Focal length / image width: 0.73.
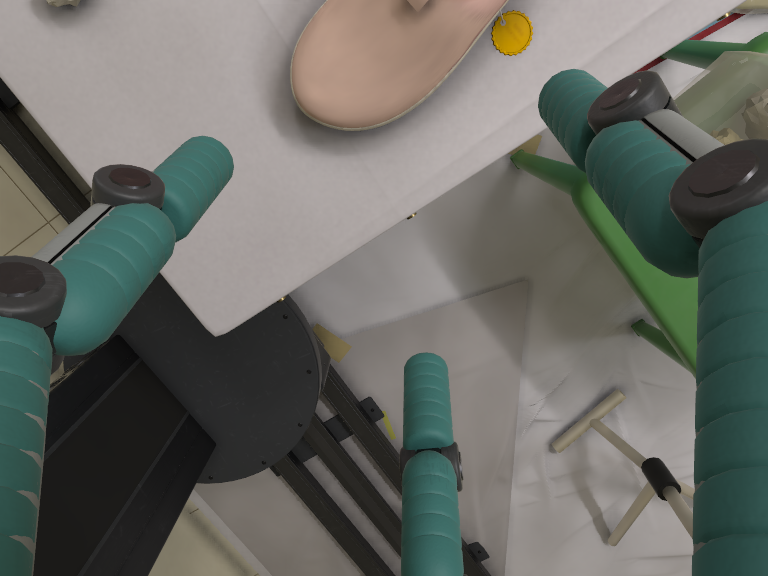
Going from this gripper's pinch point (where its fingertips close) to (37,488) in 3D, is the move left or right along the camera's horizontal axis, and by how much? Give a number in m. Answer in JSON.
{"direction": "left", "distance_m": 0.049}

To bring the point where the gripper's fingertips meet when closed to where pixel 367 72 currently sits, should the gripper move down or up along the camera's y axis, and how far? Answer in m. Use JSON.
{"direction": "up", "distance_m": 0.124}

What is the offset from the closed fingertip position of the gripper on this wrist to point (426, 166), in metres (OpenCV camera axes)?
(0.029, -0.078, 0.268)

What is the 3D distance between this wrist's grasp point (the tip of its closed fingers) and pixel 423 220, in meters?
0.949

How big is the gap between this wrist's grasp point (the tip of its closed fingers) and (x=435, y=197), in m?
0.283

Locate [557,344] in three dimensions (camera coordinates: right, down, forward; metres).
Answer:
(0.365, 0.119, 1.183)

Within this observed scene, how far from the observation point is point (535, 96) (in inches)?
16.36

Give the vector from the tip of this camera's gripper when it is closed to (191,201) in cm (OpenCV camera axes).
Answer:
(-5.0, -0.5, -3.2)

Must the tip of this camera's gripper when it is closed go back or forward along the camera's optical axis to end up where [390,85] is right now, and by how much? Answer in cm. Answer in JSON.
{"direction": "forward", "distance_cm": 20.3}

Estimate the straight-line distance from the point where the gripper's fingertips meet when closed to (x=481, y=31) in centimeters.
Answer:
26.0

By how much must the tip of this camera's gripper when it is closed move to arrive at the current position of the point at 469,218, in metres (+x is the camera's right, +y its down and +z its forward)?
(0.164, -0.121, 0.935)

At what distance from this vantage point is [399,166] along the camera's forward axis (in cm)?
43.5

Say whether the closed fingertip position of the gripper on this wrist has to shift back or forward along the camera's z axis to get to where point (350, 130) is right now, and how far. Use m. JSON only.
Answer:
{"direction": "forward", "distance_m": 0.238}

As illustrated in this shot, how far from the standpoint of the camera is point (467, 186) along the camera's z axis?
3.549 feet

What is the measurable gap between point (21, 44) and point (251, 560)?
1.302 meters

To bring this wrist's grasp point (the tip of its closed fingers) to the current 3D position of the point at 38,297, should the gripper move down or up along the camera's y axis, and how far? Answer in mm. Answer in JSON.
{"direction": "down", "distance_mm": 17}

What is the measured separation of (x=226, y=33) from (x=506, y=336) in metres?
0.900

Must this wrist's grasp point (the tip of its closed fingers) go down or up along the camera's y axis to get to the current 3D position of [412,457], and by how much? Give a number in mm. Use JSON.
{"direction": "down", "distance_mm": 65}

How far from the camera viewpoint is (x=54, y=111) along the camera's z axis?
42.8cm

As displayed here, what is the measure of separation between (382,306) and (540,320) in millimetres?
329
